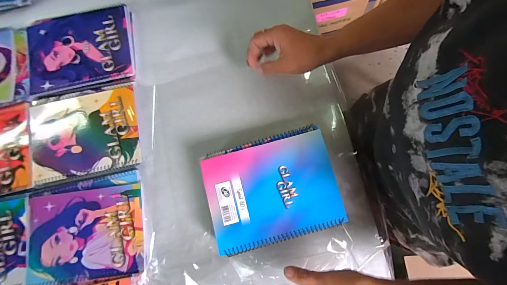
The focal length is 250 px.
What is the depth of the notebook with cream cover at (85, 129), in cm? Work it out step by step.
Edge pixels: (30, 145), (137, 124)
Physical size ~ 19.8 cm
Size in the image = sqrt((137 - 30)**2 + (145 - 124)**2) = 109 px
Distance from the camera = focal length * physical size / size in the image = 250 * 19.8 / 109 = 45.4 cm
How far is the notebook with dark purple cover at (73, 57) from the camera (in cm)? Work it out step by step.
Edge pixels: (28, 62), (131, 42)
Physical size ~ 20.1 cm
Size in the image = sqrt((131 - 28)**2 + (62 - 42)**2) = 105 px
Distance from the camera = focal length * physical size / size in the image = 250 * 20.1 / 105 = 47.9 cm
